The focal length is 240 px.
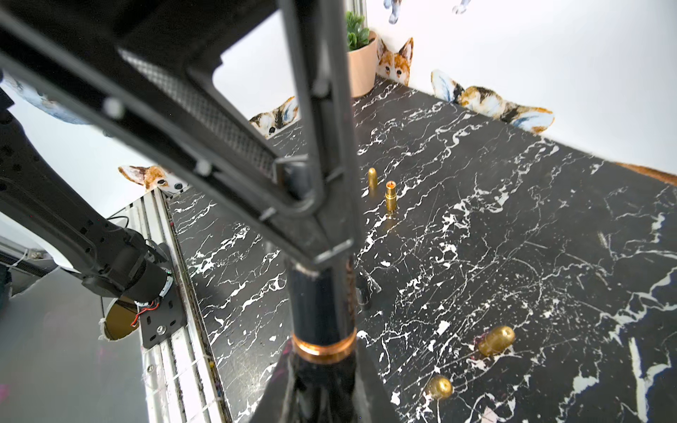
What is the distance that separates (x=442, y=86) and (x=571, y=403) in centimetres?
61.1

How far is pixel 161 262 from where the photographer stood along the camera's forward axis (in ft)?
1.549

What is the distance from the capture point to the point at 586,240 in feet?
1.123

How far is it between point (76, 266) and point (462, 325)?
19.87 inches

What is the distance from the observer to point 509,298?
322mm

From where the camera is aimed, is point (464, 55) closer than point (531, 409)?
No

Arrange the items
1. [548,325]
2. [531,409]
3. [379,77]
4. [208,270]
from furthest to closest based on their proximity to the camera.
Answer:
1. [379,77]
2. [208,270]
3. [548,325]
4. [531,409]

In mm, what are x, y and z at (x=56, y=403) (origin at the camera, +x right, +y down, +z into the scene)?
(-426, 276, 369)

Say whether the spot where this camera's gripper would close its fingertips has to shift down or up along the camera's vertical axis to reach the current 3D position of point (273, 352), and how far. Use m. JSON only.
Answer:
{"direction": "down", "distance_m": 0.139}

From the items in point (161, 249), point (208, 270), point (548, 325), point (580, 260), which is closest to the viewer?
point (548, 325)

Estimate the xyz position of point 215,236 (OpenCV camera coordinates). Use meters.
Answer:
(-0.239, 0.045, 0.503)

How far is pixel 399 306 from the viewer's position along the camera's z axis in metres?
0.346

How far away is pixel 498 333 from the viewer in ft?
0.815

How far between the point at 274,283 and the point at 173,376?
0.190 metres

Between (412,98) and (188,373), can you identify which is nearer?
(188,373)

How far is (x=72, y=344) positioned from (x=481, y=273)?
0.700m

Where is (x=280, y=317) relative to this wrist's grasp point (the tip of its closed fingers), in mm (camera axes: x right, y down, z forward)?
(-76, 102, 279)

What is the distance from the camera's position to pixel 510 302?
0.320 meters

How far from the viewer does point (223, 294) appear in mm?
420

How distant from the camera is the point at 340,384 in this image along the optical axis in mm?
67

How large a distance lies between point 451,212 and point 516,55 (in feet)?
1.040

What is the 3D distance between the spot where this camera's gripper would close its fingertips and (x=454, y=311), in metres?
0.299

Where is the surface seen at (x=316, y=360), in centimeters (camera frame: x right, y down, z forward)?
(-0.3, 3.7, 6.5)

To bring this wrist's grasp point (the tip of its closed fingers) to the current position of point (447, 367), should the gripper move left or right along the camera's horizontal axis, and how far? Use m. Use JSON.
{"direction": "right", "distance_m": 0.148}

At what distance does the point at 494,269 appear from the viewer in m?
0.347

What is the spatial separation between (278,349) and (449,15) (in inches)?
27.42

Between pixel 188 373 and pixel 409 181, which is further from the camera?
pixel 409 181
